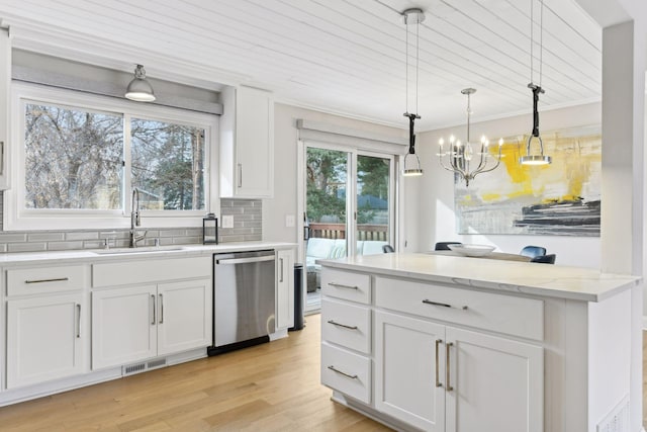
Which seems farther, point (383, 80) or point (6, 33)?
point (383, 80)

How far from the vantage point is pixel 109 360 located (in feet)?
9.62

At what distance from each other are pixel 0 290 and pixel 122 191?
1.25 metres

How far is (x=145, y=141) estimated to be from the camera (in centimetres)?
372

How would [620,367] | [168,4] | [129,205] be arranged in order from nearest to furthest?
1. [620,367]
2. [168,4]
3. [129,205]

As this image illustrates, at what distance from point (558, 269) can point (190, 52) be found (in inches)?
113

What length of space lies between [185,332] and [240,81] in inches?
85.7

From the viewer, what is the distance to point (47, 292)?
2693 millimetres

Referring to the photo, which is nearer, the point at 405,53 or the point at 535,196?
the point at 405,53

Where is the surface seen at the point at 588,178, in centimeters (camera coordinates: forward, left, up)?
(444, -271, 38)

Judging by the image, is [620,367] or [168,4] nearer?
[620,367]

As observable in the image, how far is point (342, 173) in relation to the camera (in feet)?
17.2

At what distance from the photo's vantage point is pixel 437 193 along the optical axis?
19.2 ft

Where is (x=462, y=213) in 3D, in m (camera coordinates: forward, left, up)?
(5.54, -1.77, 0.03)

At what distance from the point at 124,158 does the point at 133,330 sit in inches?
55.7

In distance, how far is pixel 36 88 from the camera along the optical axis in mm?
3119

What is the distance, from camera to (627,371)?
6.46 feet

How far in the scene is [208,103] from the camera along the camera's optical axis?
13.0ft

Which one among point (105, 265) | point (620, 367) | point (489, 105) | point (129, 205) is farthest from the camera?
point (489, 105)

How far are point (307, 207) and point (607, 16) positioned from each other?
3.35 metres

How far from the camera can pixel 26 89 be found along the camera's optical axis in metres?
3.09

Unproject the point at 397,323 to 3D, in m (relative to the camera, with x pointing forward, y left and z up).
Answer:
(2.19, -0.37, -0.54)

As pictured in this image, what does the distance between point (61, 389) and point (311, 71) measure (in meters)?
2.96
